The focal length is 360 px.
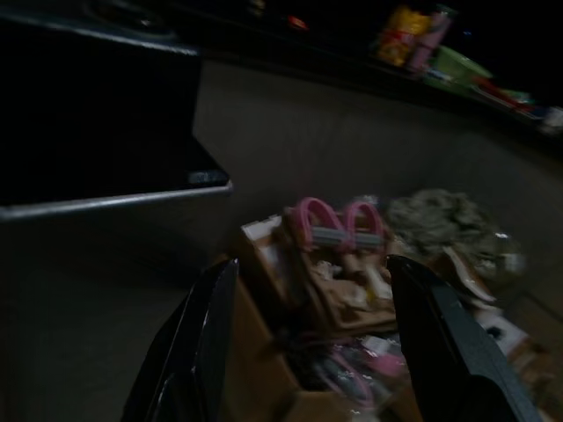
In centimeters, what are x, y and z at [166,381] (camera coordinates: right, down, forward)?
(-2.1, 3.3, 6.5)

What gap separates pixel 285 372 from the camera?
0.59 m

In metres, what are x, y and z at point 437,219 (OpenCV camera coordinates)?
(0.444, 0.046, 1.005)

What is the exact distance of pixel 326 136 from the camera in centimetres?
78.3

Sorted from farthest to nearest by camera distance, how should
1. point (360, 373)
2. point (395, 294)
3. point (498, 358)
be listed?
point (360, 373), point (395, 294), point (498, 358)

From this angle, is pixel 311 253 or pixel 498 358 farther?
pixel 311 253

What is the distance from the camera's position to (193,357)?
0.07 metres

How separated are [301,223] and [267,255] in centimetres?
11.0

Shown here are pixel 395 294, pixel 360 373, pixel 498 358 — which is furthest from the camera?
pixel 360 373

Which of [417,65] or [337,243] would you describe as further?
[417,65]

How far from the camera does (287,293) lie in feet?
2.27

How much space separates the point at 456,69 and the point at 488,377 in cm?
154.7

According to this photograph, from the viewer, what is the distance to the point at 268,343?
0.63 metres

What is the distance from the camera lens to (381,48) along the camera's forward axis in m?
1.04

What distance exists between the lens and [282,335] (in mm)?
621

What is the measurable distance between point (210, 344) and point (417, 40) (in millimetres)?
1131

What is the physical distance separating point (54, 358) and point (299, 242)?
23.99 inches

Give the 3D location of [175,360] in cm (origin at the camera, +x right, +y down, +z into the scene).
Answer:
(-2.1, 3.1, 6.9)

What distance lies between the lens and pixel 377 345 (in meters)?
0.63

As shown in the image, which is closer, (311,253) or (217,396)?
(217,396)

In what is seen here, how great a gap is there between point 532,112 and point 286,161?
105.2 centimetres

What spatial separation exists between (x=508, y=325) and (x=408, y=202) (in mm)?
408

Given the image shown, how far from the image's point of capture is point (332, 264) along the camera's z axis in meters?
0.72
